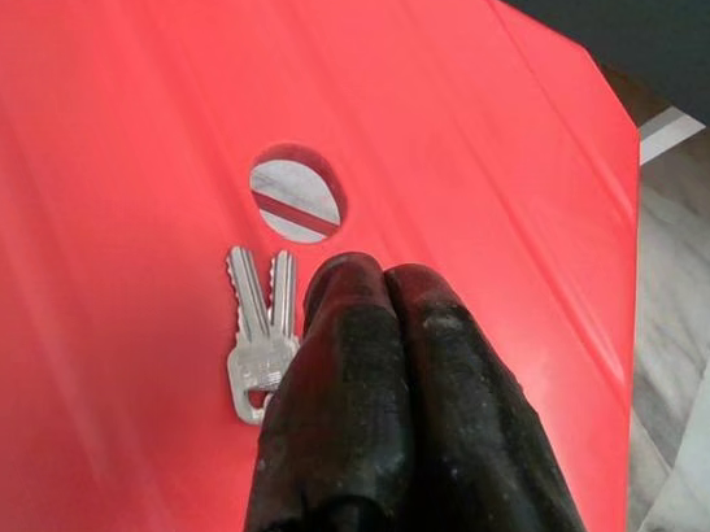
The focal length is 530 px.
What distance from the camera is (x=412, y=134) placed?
18.4 centimetres

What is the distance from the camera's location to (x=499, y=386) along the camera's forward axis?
0.200ft

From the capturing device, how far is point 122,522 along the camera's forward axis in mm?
112

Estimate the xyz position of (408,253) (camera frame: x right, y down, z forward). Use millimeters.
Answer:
(16, -4, 164)

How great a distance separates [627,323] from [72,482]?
7.01 inches

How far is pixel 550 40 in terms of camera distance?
0.779ft

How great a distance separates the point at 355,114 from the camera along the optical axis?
0.582 feet

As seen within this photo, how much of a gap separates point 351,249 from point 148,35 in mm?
92

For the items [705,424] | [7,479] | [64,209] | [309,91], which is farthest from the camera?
[705,424]

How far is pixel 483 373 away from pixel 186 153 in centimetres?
11.7

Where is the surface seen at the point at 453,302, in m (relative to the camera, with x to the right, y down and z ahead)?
(0.014, 0.005, 0.074)

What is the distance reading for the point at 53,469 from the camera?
111mm

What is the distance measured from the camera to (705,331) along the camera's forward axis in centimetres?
86.1

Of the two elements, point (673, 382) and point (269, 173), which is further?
point (673, 382)

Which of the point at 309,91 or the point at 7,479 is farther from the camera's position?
the point at 309,91

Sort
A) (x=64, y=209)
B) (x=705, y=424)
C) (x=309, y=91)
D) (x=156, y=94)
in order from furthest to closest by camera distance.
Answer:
(x=705, y=424) → (x=309, y=91) → (x=156, y=94) → (x=64, y=209)

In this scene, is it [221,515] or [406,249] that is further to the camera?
[406,249]

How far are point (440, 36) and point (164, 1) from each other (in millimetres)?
105

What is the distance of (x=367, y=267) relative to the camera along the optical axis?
0.311 ft

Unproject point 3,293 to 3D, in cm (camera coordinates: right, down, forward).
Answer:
(-8.2, 0.6, 11.9)

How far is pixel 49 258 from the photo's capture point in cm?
12.6

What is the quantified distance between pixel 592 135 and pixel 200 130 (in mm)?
162
